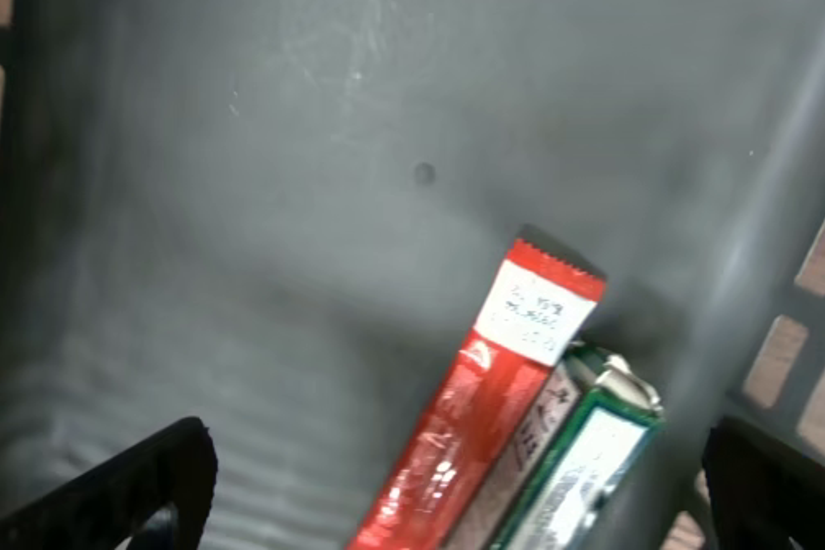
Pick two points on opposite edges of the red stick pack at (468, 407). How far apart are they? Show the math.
Real size ≈ 2.8 cm
Edges: (438, 391), (511, 431)
Size in pixels = √((511 − 438)² + (431 − 391)²) = 83 px
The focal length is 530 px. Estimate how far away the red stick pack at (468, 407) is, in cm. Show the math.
Depth = focal length × real size / size in pixels = 530 × 2.8 / 83 = 17.9 cm
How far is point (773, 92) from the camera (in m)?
0.160
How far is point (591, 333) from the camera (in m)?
0.179
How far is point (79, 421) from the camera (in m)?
0.188
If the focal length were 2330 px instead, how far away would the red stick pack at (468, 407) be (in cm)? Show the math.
Depth = focal length × real size / size in pixels = 2330 × 2.8 / 83 = 78.6 cm
